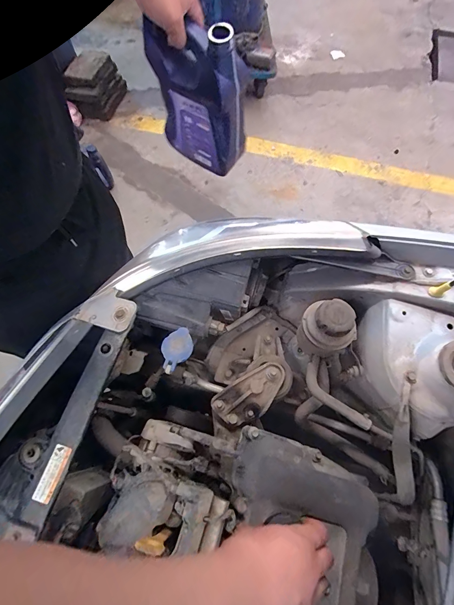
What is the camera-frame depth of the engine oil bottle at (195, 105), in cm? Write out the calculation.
Opposite edges: (185, 18), (224, 176)
Actual span across the view ≈ 34.7 cm
Span in pixels = √((224 − 185)² + (176 − 18)²) = 163 px
Focal length ≈ 310 px
Depth = focal length × actual span ÷ span in pixels = 310 × 34.7 ÷ 163 = 66.0 cm
